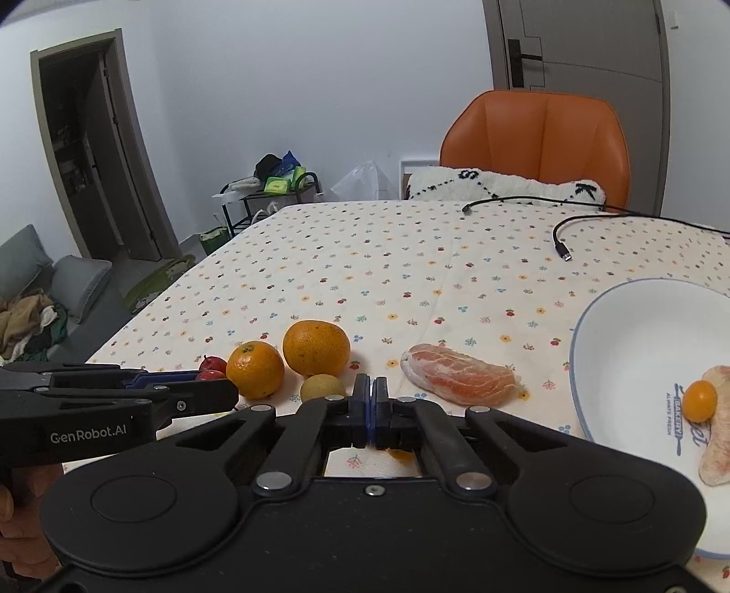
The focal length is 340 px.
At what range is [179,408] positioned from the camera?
14.1 centimetres

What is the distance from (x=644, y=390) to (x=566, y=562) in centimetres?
19.0

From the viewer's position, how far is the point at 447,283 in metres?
0.298

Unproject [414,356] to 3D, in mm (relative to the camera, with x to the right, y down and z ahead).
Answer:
(24, 33, 205)

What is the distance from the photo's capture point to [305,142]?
5.830 ft

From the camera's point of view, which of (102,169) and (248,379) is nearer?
(248,379)

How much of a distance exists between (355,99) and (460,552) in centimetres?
185.3

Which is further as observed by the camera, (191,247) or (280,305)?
(191,247)

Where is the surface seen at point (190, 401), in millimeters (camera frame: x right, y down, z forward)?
(-93, 50, 148)

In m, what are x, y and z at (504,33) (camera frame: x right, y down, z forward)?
(0.574, -1.194, 1.082)

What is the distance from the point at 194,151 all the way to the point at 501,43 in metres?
2.115

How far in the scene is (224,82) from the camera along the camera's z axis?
167.4 centimetres

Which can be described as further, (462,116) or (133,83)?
(133,83)

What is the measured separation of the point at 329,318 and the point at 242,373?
9.9 centimetres

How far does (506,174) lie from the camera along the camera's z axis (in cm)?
76.8

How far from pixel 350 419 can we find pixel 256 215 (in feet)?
6.212

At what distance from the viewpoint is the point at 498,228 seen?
37.8cm

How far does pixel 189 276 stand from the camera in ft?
1.309

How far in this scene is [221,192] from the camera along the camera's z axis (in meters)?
1.930

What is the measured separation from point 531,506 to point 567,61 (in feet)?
5.588

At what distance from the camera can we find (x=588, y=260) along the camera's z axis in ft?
0.973

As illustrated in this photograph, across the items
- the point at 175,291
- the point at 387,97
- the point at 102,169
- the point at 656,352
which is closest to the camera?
the point at 656,352

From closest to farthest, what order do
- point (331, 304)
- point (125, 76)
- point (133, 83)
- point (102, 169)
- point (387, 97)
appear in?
point (331, 304) → point (387, 97) → point (125, 76) → point (133, 83) → point (102, 169)
